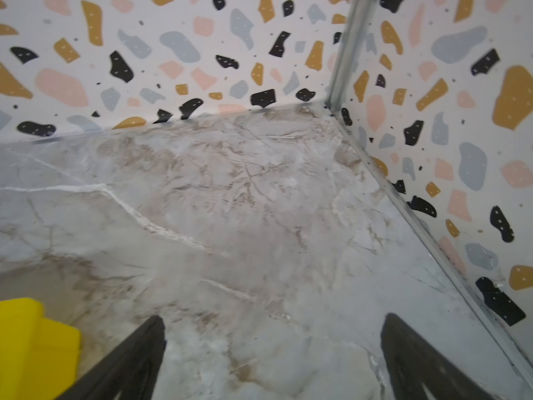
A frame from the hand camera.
Gripper needs to go left or right to reach the bin at <10, 342>? Answer: left
How far is the bin at <10, 342> from me, looking through this camera (cm)? Answer: 15.3 centimetres
Gripper vs the bin at <10, 342> in the camera picture: move up or move down to point straight at it? Answer: down
